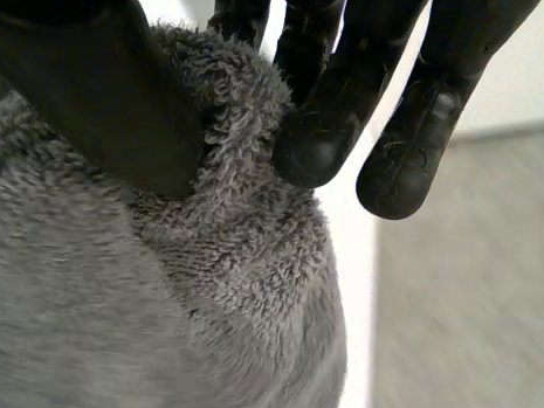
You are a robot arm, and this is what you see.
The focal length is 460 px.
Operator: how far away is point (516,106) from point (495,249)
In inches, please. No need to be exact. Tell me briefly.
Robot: The estimated distance from point (516,106) to point (495,249) is 10 inches.
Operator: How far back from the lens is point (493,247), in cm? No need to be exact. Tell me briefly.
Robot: The camera is separated from point (493,247) by 72 centimeters.
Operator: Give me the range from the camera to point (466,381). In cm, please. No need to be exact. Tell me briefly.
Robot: The distance between the lens and point (466,381) is 62 centimeters.
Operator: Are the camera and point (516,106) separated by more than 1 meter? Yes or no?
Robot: no
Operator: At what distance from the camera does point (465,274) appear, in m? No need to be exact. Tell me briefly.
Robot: Relative to the camera, point (465,274) sits at a depth of 0.71 meters.
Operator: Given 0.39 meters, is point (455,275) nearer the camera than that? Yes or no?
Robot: no
